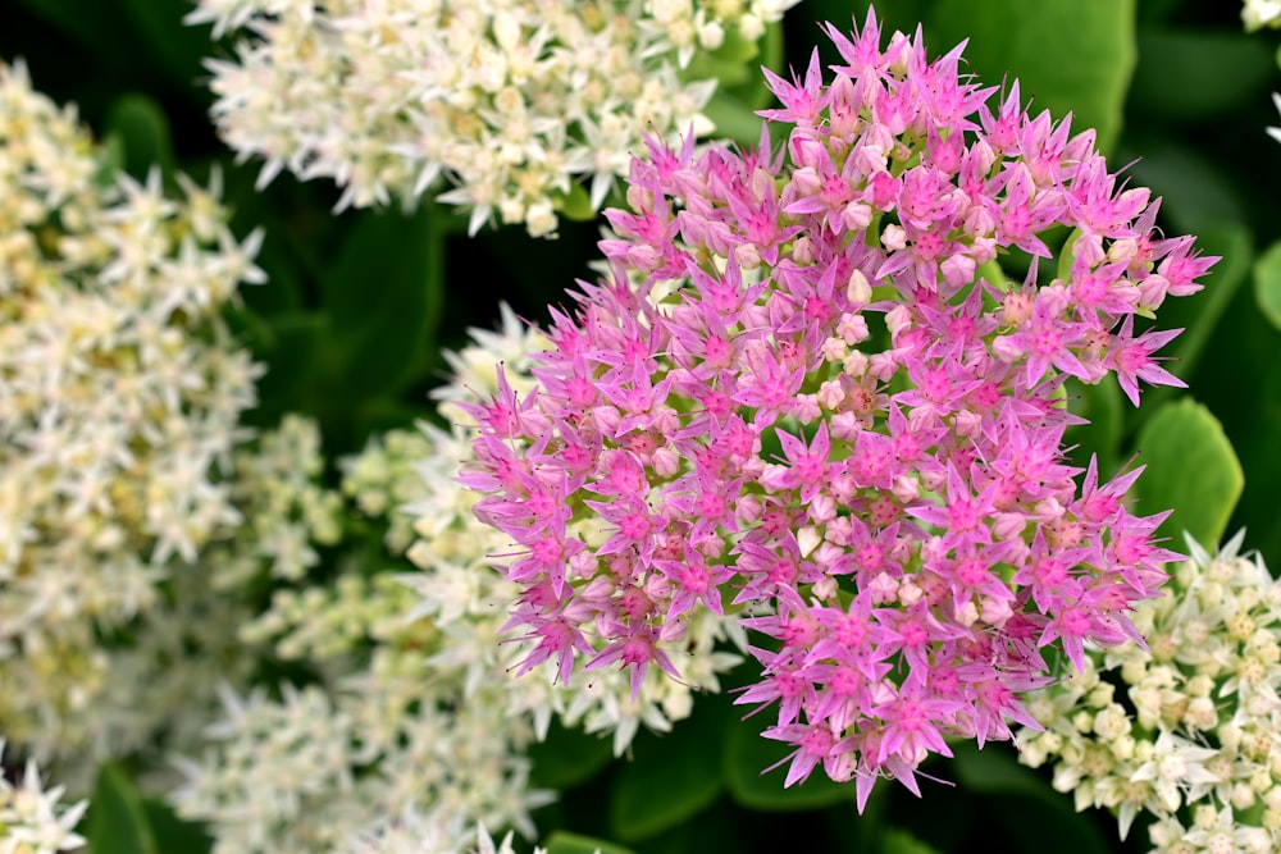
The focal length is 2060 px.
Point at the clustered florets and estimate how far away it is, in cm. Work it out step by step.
Position in the image: (847, 411)
Edges: (642, 674), (1058, 123)
Apparent span = √((1058 − 642)² + (674 − 123)²) = 690 px
Actual span ≈ 8.5 cm
Distance = focal length × actual span / apparent span = 2060 × 8.5 / 690 = 25.4 cm
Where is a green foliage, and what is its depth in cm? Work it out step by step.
Position in the image: (1189, 471)
Edges: (1174, 402), (1204, 542)
Apparent span = √((1204 − 1174)² + (542 − 402)²) = 143 px
Actual span ≈ 1.9 cm
Distance = focal length × actual span / apparent span = 2060 × 1.9 / 143 = 27.4 cm
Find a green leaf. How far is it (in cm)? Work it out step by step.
Position in the image: (383, 302)
Edges: (358, 402), (404, 215)
Apparent span = √((404 − 358)² + (402 − 215)²) = 193 px
Actual span ≈ 3.3 cm
Distance = focal length × actual span / apparent span = 2060 × 3.3 / 193 = 35.2 cm
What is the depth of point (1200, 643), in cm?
26.9
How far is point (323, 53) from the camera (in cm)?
30.1
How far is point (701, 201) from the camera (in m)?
0.26
